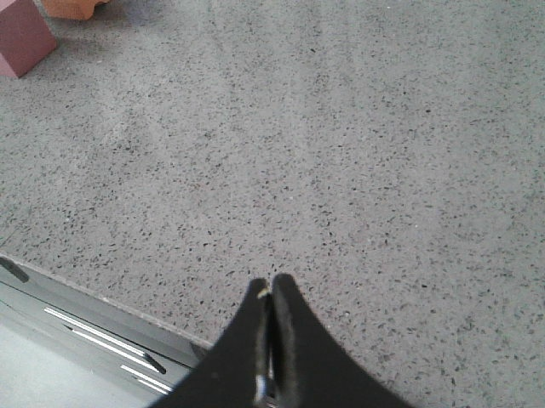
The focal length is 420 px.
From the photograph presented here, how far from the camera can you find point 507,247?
22.8 centimetres

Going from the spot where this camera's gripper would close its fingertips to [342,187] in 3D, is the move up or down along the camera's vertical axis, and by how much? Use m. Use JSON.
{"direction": "up", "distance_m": 0.037}

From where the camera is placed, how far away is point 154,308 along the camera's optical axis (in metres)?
0.235

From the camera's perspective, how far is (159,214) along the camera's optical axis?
279 millimetres

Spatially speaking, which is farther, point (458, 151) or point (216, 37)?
point (216, 37)

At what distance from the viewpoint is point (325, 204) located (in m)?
0.264

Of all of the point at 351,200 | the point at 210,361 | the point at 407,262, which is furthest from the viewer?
the point at 351,200

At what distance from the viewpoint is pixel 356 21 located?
0.396 m

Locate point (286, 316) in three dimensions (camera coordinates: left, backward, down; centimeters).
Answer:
(-0.2, -9.0, 2.6)

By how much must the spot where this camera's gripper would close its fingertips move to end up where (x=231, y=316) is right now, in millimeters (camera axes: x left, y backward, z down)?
(25, -108, 34)

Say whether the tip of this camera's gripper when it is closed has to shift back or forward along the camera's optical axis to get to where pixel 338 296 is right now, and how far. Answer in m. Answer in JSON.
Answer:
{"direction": "forward", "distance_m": 0.106}

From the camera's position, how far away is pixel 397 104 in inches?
12.41

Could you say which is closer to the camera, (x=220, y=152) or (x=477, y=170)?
(x=477, y=170)

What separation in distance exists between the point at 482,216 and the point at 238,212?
146mm

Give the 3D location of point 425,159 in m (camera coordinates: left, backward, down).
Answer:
(-0.099, -0.276, -0.024)

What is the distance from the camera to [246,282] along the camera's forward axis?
9.33 inches

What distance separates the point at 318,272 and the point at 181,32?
0.308 meters

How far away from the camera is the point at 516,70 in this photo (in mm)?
319

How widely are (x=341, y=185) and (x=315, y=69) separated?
5.28 inches

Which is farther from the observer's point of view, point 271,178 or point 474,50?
point 474,50

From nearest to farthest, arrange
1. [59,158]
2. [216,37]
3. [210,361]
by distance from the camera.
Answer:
1. [210,361]
2. [59,158]
3. [216,37]

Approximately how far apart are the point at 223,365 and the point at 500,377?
0.167 m

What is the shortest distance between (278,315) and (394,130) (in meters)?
0.234

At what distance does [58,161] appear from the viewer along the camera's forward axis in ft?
1.078

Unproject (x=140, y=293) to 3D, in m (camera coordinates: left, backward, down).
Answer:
(0.079, -0.242, 0.057)

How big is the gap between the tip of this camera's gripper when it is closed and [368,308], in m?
0.114

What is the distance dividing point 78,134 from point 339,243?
23.8 cm
